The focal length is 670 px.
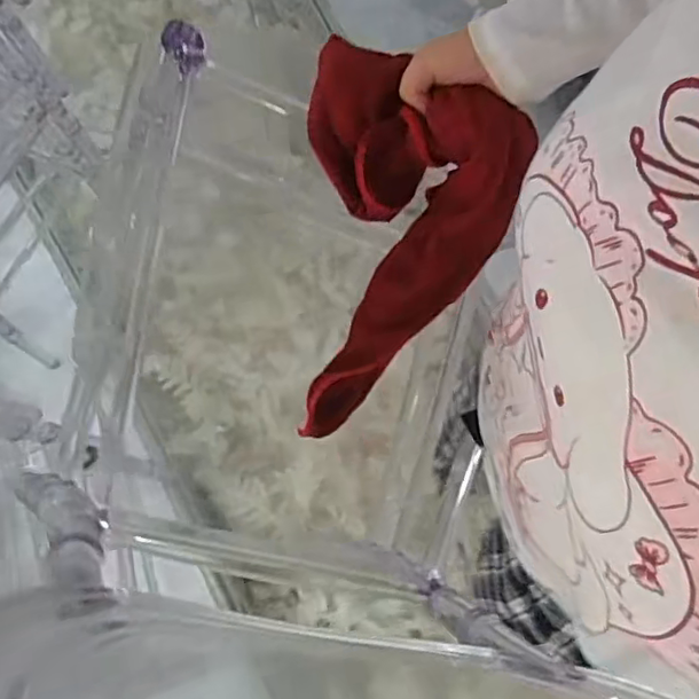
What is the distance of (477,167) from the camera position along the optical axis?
1.557 feet

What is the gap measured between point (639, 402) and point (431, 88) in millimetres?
320

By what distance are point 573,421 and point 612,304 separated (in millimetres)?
48

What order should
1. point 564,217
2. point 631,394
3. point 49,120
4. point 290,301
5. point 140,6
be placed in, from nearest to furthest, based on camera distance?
point 631,394 → point 564,217 → point 49,120 → point 290,301 → point 140,6

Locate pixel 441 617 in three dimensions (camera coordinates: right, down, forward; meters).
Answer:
(0.068, 0.198, 0.494)

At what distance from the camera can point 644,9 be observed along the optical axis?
407 millimetres

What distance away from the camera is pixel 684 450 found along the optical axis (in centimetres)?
20.9

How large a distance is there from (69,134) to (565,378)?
4.009 ft

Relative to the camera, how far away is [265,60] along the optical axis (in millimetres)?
1737

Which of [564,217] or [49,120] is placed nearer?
[564,217]

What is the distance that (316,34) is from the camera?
5.851ft

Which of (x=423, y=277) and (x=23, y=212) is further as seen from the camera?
(x=23, y=212)

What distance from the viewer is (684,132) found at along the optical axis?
0.223m

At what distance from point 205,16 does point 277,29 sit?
18.7 centimetres

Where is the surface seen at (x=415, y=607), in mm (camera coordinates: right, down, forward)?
(49, 192, 499)

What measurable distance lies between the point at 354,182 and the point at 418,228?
0.189 ft

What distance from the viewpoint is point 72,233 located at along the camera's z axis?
5.603ft

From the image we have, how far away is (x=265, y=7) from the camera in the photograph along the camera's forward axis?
1.873 metres

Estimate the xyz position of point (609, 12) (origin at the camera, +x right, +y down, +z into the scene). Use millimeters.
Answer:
(161, -209, 415)

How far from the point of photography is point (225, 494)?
1496mm

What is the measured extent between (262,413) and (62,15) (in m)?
1.415

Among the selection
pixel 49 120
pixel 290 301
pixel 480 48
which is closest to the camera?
pixel 480 48

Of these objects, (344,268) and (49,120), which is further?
(344,268)
